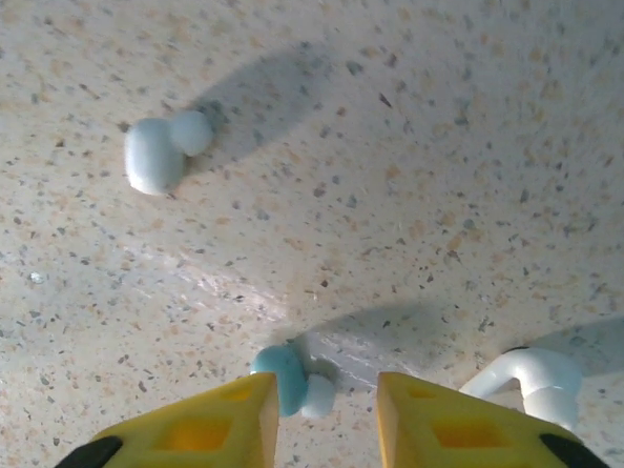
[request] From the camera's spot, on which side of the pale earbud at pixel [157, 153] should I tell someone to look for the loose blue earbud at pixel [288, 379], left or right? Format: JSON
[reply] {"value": "right"}
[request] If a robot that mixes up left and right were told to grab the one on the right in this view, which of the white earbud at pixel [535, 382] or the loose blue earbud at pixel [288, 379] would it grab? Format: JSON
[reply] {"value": "the loose blue earbud"}
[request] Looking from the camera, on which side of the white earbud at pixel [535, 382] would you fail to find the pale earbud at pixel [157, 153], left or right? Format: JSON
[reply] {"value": "right"}
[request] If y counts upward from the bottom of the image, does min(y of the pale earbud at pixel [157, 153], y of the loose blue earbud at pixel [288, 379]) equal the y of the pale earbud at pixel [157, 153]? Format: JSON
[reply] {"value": "no"}
